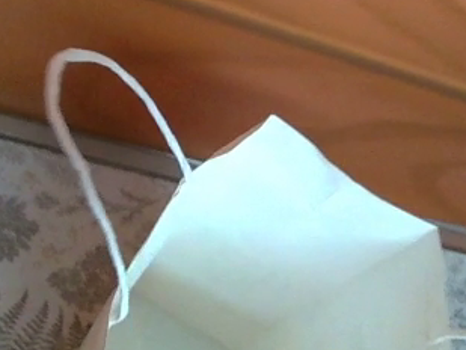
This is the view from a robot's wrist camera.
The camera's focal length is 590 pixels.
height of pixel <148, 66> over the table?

10.1 cm

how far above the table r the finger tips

39.4 cm

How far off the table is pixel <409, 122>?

12.8 cm

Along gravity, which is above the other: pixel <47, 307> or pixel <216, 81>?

pixel <216, 81>

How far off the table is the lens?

48.0 cm

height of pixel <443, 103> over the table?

16.4 cm

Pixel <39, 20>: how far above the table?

11.6 cm

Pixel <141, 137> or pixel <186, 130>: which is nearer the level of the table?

pixel <141, 137>

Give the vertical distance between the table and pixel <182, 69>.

10.9 cm

